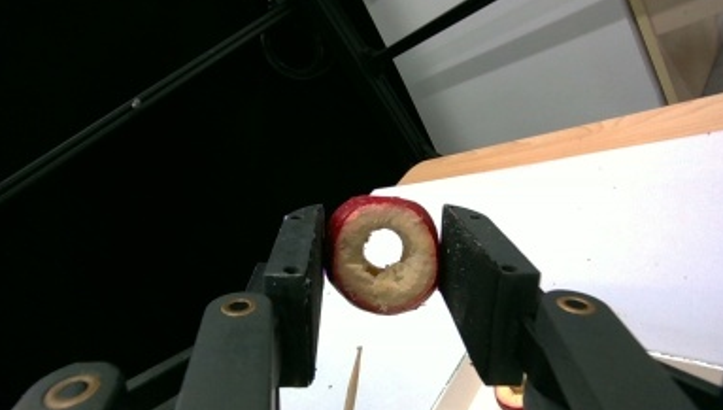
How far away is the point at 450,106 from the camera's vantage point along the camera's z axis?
1701mm

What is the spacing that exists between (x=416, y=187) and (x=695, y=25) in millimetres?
1315

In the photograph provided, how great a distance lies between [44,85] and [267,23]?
588 millimetres

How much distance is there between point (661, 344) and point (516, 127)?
1.480 m

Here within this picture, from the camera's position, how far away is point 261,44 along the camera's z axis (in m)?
1.233

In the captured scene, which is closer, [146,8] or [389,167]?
[146,8]

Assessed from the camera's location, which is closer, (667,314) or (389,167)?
(667,314)

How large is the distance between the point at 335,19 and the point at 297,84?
0.226 m

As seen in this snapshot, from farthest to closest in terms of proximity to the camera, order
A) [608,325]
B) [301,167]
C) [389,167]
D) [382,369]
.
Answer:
[389,167] > [301,167] > [382,369] > [608,325]

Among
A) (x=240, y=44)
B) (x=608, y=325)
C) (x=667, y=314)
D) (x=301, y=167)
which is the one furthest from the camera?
(x=301, y=167)

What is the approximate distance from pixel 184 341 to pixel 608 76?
1.493m

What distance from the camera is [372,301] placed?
0.270 feet

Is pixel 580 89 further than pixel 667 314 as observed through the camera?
Yes

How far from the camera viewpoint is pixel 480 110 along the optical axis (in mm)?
1627

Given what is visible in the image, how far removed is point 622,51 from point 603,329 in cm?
147.4

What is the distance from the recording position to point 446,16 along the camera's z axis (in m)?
1.094

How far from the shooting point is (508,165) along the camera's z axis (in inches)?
18.81

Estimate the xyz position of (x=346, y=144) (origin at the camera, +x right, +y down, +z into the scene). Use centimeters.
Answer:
(-5.3, -20.7, 141.7)

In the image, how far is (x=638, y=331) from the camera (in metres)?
0.221

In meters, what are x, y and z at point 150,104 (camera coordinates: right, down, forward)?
(-0.543, -0.257, 1.037)

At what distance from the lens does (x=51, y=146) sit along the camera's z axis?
927 mm

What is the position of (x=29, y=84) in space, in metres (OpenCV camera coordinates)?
(-0.747, -0.272, 0.897)

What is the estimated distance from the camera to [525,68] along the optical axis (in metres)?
1.444
